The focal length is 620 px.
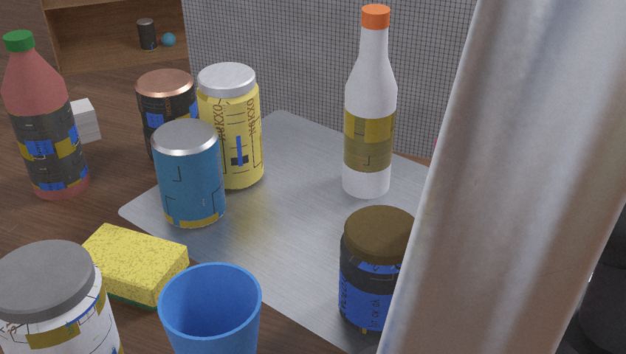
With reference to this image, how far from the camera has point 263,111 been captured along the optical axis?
4.361ft

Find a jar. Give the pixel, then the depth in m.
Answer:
(233,119), 0.715 m

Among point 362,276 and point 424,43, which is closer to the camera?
point 362,276

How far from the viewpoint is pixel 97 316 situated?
48.9 centimetres

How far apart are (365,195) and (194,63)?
2.299 feet

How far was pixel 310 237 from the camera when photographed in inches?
27.86

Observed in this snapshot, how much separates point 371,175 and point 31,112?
1.294 feet

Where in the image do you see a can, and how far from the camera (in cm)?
(189, 172), 66.9 cm

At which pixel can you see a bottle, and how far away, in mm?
(43,121), 702 mm

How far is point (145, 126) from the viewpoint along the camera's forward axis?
0.79m

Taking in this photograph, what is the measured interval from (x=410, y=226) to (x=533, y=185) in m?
0.34

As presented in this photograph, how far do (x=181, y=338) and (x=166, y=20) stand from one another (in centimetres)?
236.7

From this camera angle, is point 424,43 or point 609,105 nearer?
point 609,105

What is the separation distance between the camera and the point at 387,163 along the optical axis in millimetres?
745

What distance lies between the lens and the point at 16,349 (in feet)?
1.53

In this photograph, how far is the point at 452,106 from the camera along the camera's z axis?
247mm

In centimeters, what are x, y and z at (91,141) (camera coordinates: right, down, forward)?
(-31.1, -5.0, 87.1)

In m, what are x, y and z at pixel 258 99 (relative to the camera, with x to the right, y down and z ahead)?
(-0.065, -0.091, 0.732)

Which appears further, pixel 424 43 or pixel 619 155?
pixel 424 43

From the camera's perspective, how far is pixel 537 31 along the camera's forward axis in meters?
0.20
